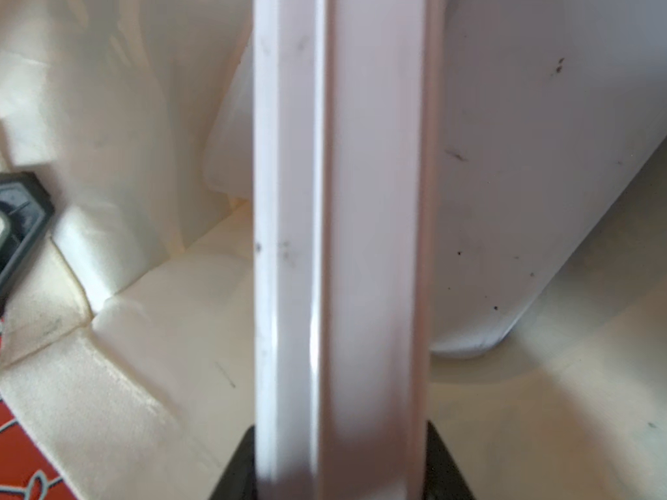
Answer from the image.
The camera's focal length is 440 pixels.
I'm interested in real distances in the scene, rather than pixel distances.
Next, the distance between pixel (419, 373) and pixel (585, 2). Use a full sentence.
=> The Euclidean distance from pixel (419, 373) to pixel (585, 2) measures 121 mm.
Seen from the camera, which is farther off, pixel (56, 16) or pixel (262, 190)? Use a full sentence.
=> For pixel (56, 16) versus pixel (262, 190), the deeper object is pixel (56, 16).
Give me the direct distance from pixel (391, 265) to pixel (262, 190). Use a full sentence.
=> As the crow flies, pixel (391, 265) to pixel (262, 190) is 22 mm.
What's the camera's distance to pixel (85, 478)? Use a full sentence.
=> Pixel (85, 478) appears at a camera distance of 141 mm.
